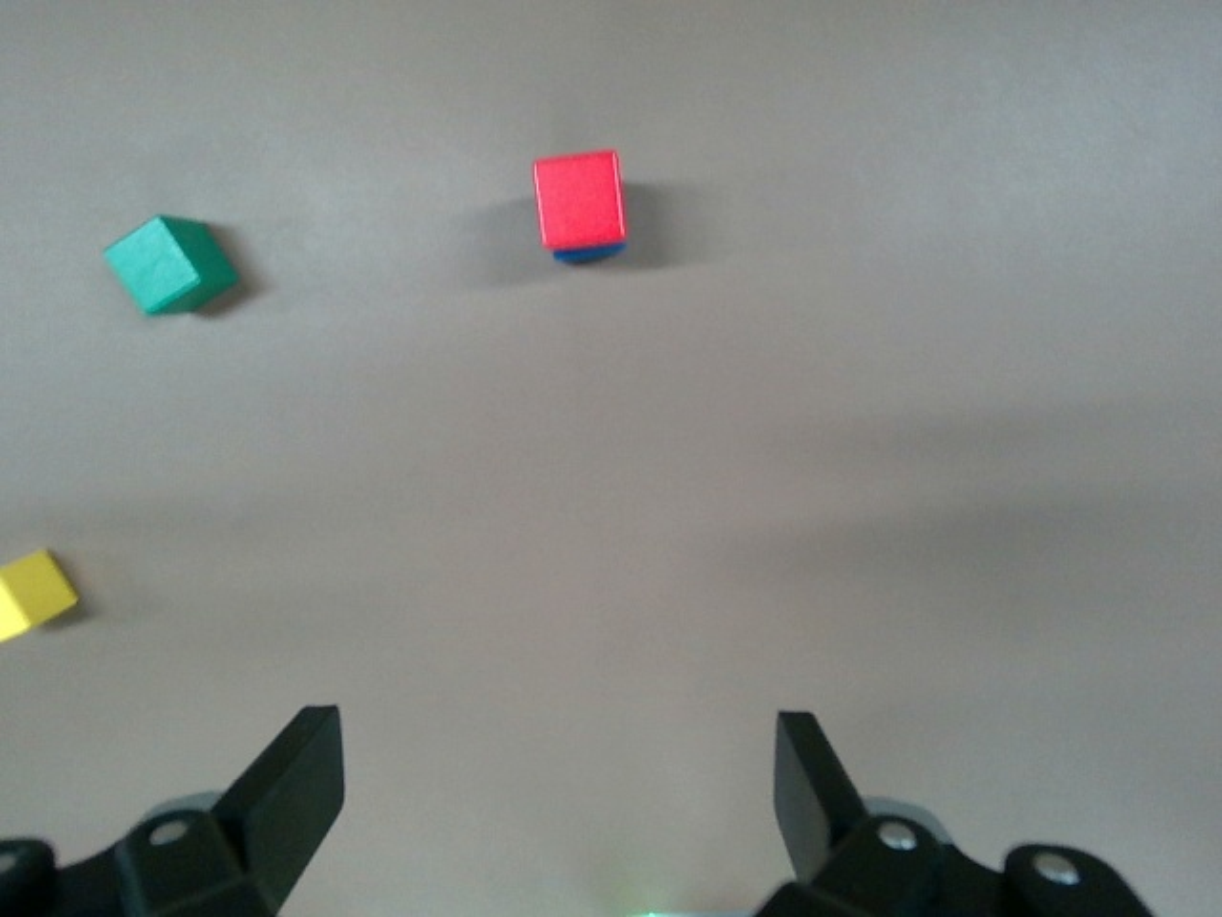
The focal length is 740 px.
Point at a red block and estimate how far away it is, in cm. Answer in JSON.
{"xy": [579, 191], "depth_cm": 42.3}
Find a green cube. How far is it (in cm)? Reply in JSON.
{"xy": [172, 266], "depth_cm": 48.9}
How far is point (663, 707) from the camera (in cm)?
60.9
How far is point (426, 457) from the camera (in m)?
0.565
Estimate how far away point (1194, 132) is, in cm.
49.4
